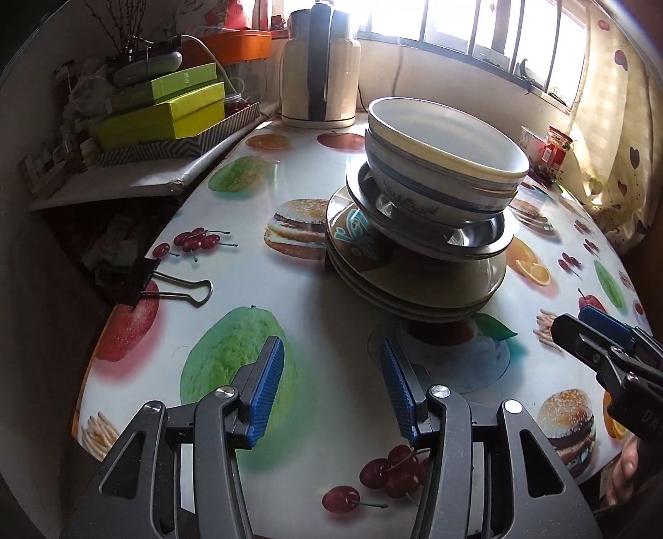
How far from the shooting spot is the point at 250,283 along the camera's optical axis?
0.596ft

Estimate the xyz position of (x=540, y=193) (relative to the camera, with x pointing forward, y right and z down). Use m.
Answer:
(0.346, 0.412, -0.165)

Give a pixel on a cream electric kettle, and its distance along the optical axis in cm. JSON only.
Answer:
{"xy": [319, 83], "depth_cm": 29.2}

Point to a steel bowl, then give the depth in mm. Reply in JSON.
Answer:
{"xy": [468, 239], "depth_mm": 150}

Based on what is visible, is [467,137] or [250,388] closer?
[250,388]

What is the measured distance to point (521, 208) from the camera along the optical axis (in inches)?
11.29

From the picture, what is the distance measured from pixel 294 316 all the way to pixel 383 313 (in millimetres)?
60

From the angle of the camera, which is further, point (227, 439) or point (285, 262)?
point (285, 262)

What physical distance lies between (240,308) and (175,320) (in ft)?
0.17

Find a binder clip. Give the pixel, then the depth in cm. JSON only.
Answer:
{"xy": [166, 286], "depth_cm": 17.5}

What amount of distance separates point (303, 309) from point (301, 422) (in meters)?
0.07

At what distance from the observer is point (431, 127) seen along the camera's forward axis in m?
0.16

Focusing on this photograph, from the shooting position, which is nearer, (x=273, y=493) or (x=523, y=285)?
(x=273, y=493)

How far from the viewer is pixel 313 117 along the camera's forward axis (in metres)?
0.38

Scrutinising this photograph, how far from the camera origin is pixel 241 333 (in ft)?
0.51

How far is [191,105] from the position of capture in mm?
303

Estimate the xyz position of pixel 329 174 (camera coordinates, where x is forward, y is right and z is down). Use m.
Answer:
(0.286, 0.000, -0.123)

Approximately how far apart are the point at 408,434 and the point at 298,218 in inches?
7.92

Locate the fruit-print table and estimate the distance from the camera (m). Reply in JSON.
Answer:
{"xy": [332, 332], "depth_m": 0.160}

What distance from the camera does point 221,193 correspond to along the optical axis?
25.4 centimetres

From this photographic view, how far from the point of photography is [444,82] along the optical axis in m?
0.49
